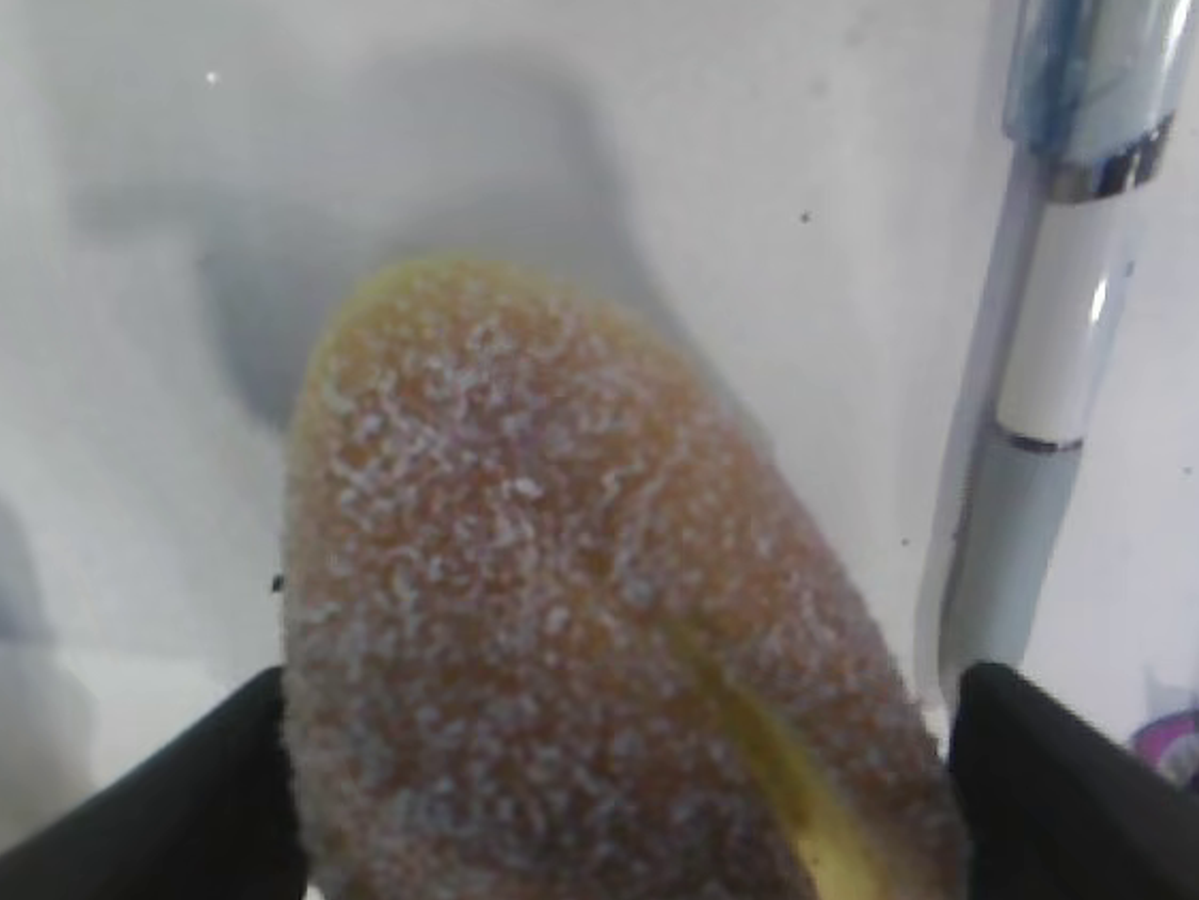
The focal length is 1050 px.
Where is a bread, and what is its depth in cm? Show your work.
Pixel: (617, 764)
Edges: (286, 635), (877, 635)
Apparent size = 877 - 286 = 591 px
True size ≈ 5.1 cm
Distance = focal length · true size / apparent size = 1050 · 5.1 / 591 = 9.1 cm
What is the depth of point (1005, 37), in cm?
11.8
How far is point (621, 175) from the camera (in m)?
0.12
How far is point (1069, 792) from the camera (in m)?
0.09
